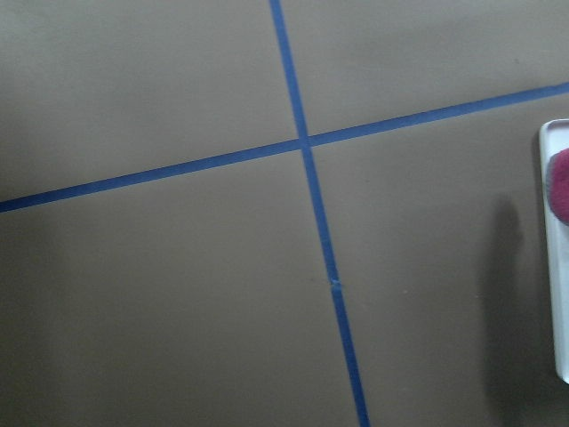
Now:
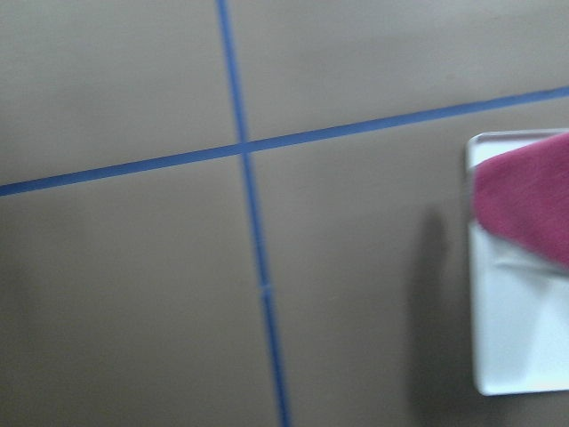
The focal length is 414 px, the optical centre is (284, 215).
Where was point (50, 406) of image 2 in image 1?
[194, 389]
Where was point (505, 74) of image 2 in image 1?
out of view
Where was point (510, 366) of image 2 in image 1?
out of view
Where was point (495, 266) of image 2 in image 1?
out of view
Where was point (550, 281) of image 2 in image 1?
out of view
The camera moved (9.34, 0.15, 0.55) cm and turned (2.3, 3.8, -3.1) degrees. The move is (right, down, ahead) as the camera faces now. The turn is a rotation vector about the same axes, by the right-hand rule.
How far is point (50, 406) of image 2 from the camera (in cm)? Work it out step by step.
In image 1: (194, 389)
Lens distortion: small
With the camera's turn undone = (194, 389) rotated by (-2.3, -3.8, 3.1) degrees = (153, 406)
Parallax in x = 153 - 50 = 103 px
Pixels from centre = 153 - 284 = -131 px
Depth = (focal length * move right - pixels from centre * move ahead) / parallax = (414 * 9.34 - (-131) * 0.55) / 103 = (3866.76 - (-72.05)) / 103 = 3938.81 / 103 = 38.2 cm
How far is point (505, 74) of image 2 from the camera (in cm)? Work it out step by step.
In image 1: out of view, so can't triangulate
Depth: about 39.4 cm
